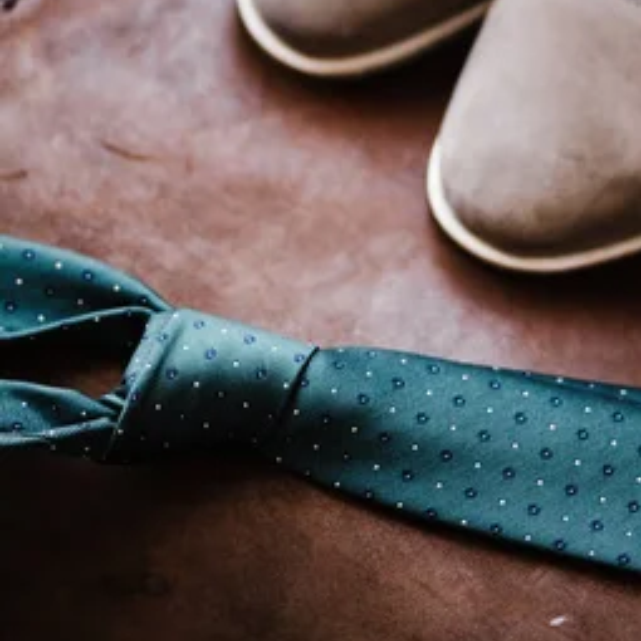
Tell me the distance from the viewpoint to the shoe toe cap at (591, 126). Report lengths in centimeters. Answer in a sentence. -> From the lens, the shoe toe cap at (591, 126) is about 55.9 centimeters away.
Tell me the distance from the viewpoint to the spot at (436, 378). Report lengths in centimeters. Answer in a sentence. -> From the lens, the spot at (436, 378) is about 53.1 centimeters away.
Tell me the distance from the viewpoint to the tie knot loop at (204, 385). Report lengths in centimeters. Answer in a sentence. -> From the lens, the tie knot loop at (204, 385) is about 51.3 centimeters away.
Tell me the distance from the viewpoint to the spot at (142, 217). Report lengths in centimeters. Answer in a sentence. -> From the lens, the spot at (142, 217) is about 56.4 centimeters away.
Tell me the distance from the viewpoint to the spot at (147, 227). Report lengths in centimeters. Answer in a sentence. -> From the lens, the spot at (147, 227) is about 56.3 centimeters away.
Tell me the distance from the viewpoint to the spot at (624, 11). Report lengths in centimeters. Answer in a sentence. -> From the lens, the spot at (624, 11) is about 57.1 centimeters away.
